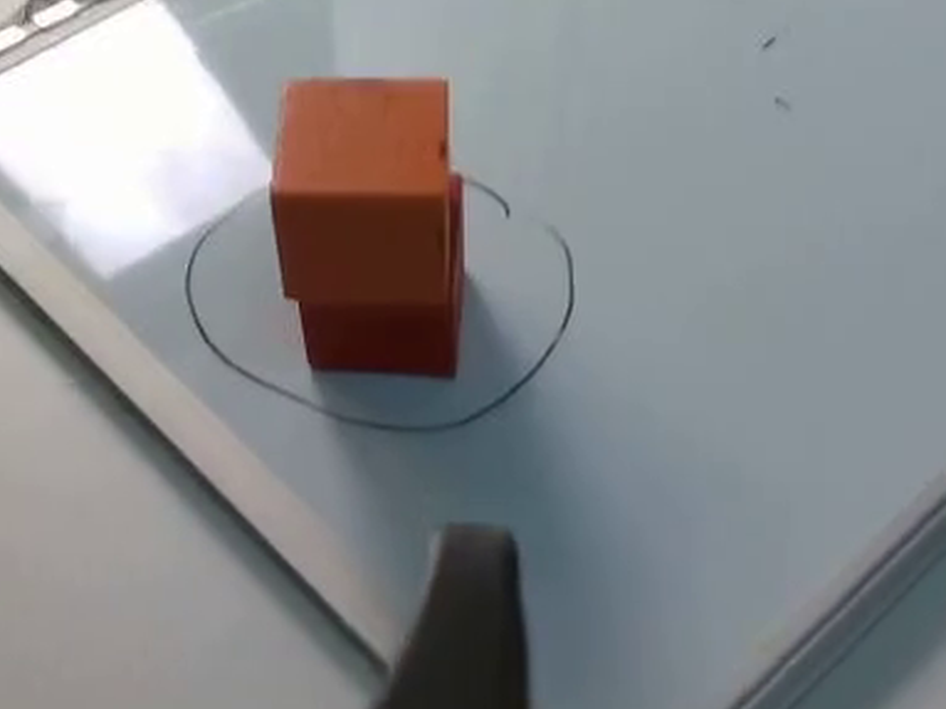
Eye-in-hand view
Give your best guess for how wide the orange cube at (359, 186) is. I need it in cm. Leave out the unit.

4.9

